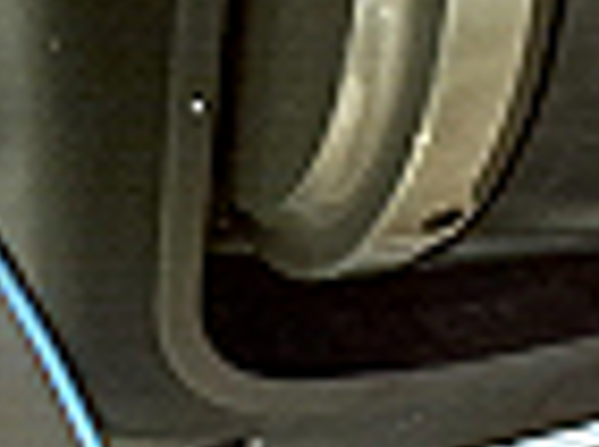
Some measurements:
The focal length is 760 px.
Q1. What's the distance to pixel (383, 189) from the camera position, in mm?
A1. ~133 mm

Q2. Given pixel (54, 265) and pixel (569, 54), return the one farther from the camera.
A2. Pixel (54, 265)

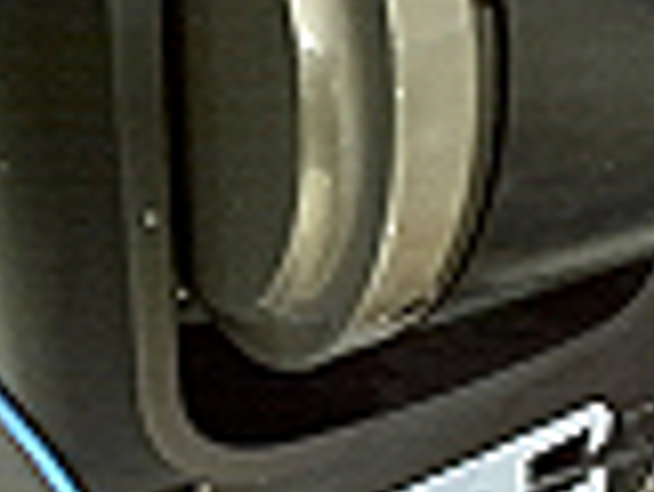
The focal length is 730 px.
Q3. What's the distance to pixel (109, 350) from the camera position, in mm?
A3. ~182 mm

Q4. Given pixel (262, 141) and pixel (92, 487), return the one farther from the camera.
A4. Pixel (92, 487)

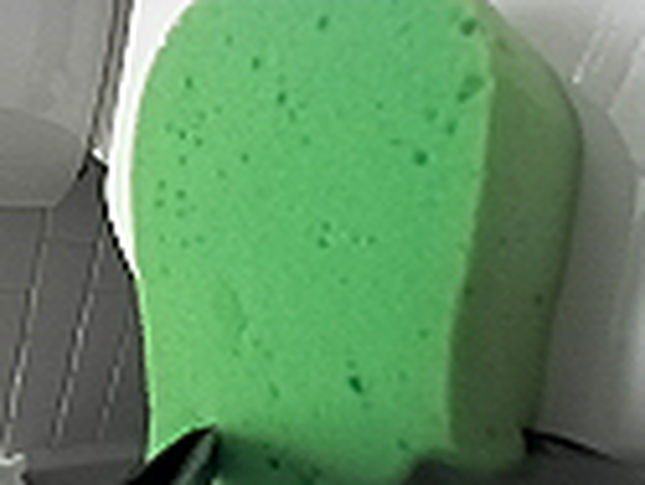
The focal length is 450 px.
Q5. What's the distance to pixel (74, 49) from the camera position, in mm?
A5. ~386 mm

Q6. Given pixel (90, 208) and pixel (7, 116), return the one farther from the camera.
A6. Pixel (90, 208)

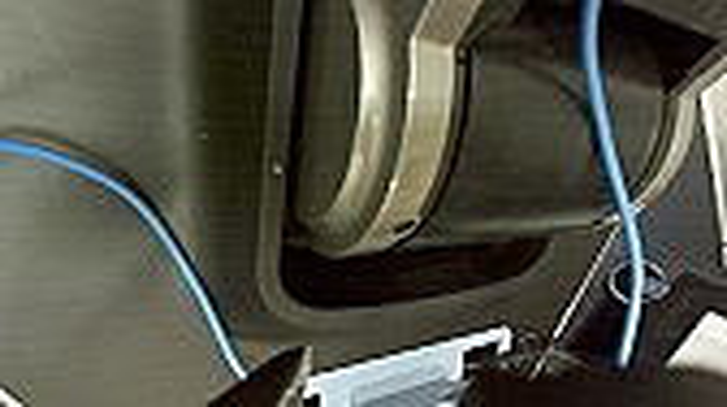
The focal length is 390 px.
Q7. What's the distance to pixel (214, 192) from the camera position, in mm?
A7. ~181 mm

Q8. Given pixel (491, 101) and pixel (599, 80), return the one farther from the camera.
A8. Pixel (599, 80)

